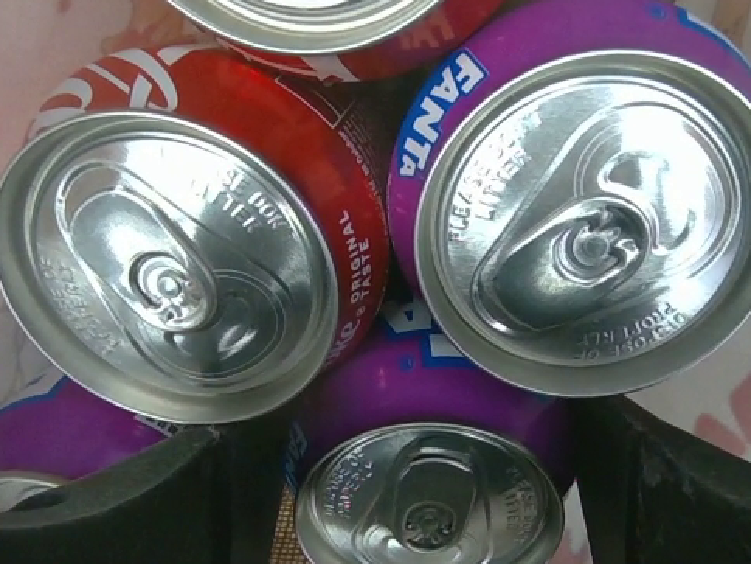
> Is it a move to the right to line the TCP up with the purple Fanta can located at (x=588, y=188)?
yep
> Does the red can located at (x=196, y=294) lie on the left-hand or right-hand side of the gripper? Use a full sentence.
Horizontally, the red can located at (x=196, y=294) is offset from the gripper to the left.
> What's the range from the camera to the red can located at (x=196, y=294)? Use a full sentence.
Measured from the camera, the red can located at (x=196, y=294) is 9.5 cm away.
> What's the camera's distance to the purple Fanta can located at (x=588, y=188)? Use a full sentence.
Measured from the camera, the purple Fanta can located at (x=588, y=188) is 8.7 cm away.
